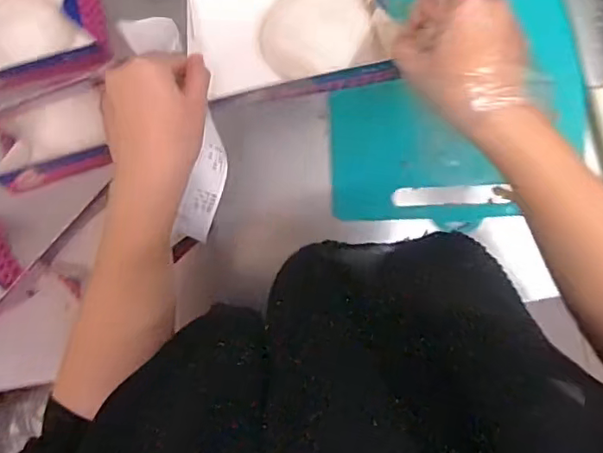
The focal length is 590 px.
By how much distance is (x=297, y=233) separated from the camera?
0.792 meters

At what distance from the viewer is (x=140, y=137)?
40.7 cm

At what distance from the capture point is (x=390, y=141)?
629 mm

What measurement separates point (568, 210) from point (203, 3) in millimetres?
324

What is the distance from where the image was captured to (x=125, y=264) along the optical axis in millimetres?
424

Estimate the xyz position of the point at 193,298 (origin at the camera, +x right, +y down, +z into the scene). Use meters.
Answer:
(-0.139, 0.090, 0.736)

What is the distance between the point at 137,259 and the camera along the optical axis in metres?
0.427

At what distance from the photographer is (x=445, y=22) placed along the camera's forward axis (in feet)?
1.414

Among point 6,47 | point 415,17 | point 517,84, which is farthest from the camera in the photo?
point 6,47

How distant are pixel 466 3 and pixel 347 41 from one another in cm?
10.7

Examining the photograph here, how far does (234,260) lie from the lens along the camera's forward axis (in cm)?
77.0

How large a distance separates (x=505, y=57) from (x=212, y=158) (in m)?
0.229

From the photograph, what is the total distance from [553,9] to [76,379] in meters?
0.570

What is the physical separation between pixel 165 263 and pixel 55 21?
1.204 ft

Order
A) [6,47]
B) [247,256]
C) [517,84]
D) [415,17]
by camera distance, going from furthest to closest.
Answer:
[247,256]
[6,47]
[415,17]
[517,84]

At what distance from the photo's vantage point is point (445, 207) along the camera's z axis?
0.640 metres

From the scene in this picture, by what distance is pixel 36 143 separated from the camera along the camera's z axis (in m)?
0.634

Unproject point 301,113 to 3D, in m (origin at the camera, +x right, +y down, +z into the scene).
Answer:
(-0.004, -0.143, 0.746)

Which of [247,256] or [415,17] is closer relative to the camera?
[415,17]

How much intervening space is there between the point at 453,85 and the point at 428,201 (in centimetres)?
23.4

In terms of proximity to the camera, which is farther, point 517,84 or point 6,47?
point 6,47

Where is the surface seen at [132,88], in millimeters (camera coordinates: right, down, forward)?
(-121, -99, 404)
